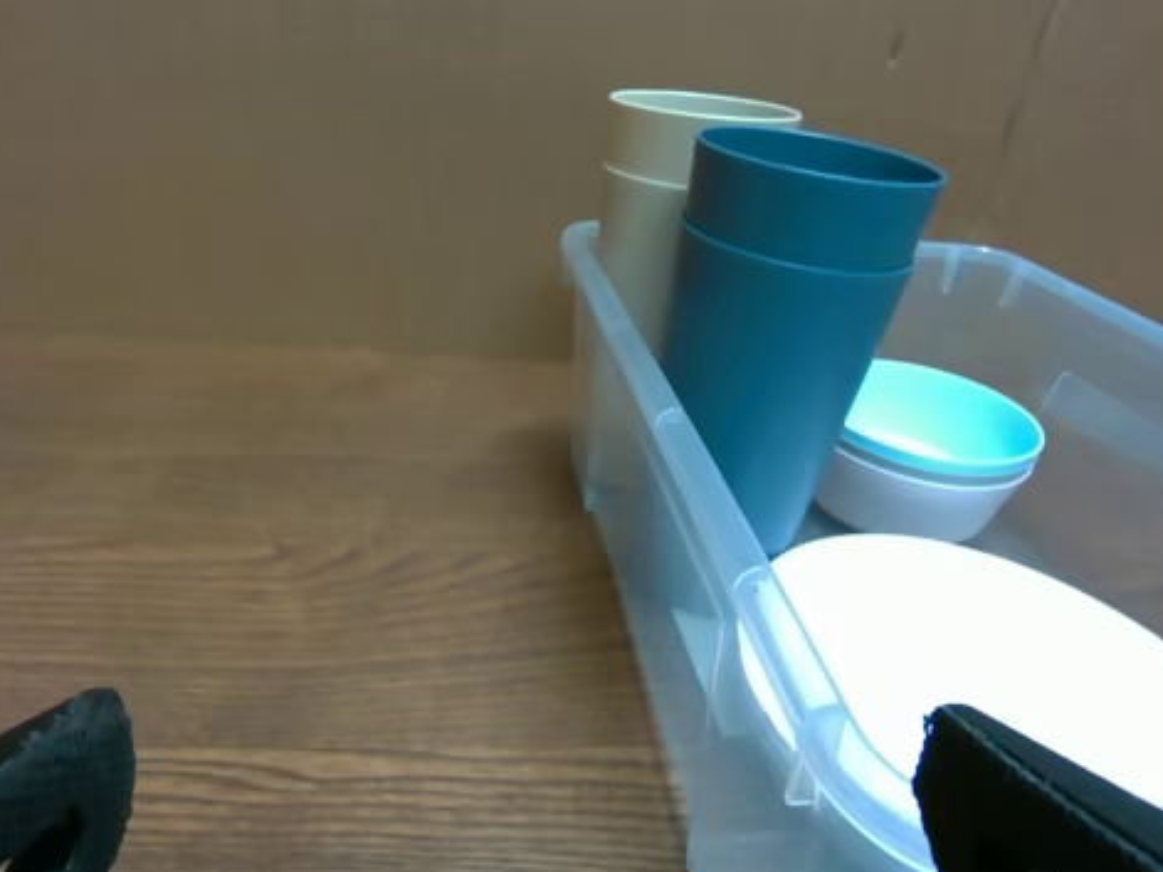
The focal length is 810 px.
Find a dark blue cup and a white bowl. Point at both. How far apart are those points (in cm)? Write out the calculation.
Dark blue cup: at (816, 198), depth ~ 25.8 cm
White bowl: at (887, 502), depth ~ 40.4 cm
Gap across the image ~ 13.9 cm
Depth gap = 40.4 - 25.8 = 14.6 cm
Total distance = sqrt(gap across the image**2 + depth gap**2) = sqrt(13.9**2 + 14.6**2) = 20.2 cm
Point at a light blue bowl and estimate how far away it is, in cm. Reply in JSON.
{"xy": [932, 421], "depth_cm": 46.7}
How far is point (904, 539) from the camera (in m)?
0.371
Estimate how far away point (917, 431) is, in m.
0.465
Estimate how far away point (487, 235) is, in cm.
57.6
